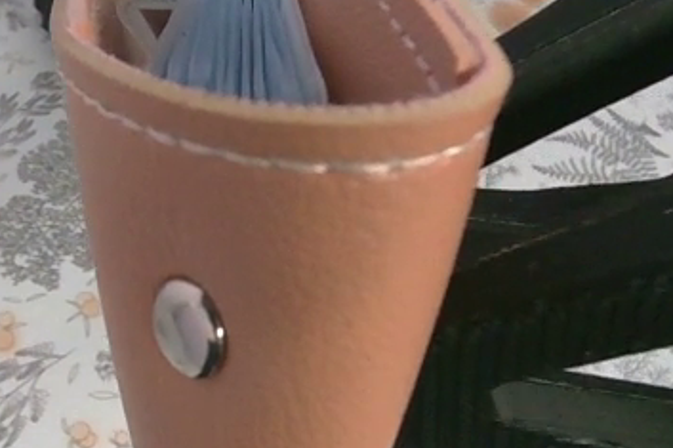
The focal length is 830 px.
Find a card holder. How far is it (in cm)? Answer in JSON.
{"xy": [271, 210], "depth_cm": 4.5}
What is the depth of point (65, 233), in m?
0.448
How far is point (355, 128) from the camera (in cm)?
4.2
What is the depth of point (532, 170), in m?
0.543
